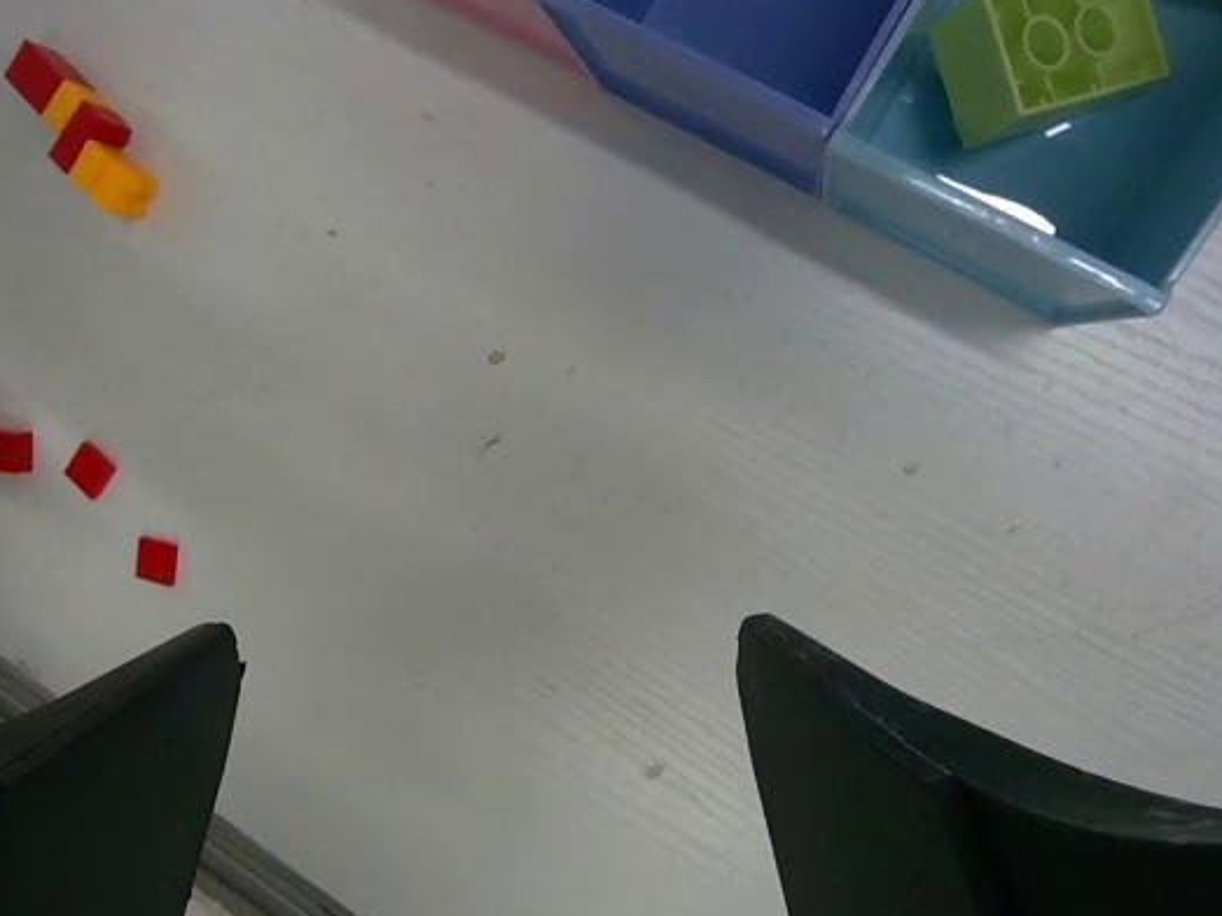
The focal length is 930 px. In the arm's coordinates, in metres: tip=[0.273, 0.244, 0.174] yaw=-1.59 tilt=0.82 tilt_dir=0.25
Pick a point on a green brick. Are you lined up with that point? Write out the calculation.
Green brick: pixel (1036, 47)
Going straight down, the gripper lands at: (636, 538)
Offset right in the picture ≈ 0.103 m
Offset up in the picture ≈ 0.123 m
Picture right, in the arm's axes = (cos(yaw), sin(yaw)) = (cos(-1.59), sin(-1.59)) = (-0.019, -1.000)
Picture up, in the arm's axes = (-sin(yaw), cos(yaw)) = (1.000, -0.019)
Move = offset right × picture right + offset up × picture up = 0.103 × (-0.019, -1.000) + 0.123 × (1.000, -0.019) = (0.121, -0.105) m
Goal = tip + move = (0.273, 0.244) + (0.121, -0.105) = (0.394, 0.139) m
Distance to move = √(0.121² + (-0.105)²) = 0.160 m
Lined up (within 0.02 m)? 0.160 ≥ 0.02, so no
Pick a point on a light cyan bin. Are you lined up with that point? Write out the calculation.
Light cyan bin: pixel (1082, 216)
Going straight down, the gripper lands at: (636, 538)
Offset right in the picture ≈ 0.120 m
Offset up in the picture ≈ 0.087 m
Picture right, in the arm's axes = (cos(yaw), sin(yaw)) = (cos(-1.59), sin(-1.59)) = (-0.019, -1.000)
Picture up, in the arm's axes = (-sin(yaw), cos(yaw)) = (1.000, -0.019)
Move = offset right × picture right + offset up × picture up = 0.120 × (-0.019, -1.000) + 0.087 × (1.000, -0.019) = (0.085, -0.122) m
Goal = tip + move = (0.273, 0.244) + (0.085, -0.122) = (0.358, 0.122) m
Distance to move = √(0.085² + (-0.122)²) = 0.149 m
Lined up (within 0.02 m)? 0.149 ≥ 0.02, so no
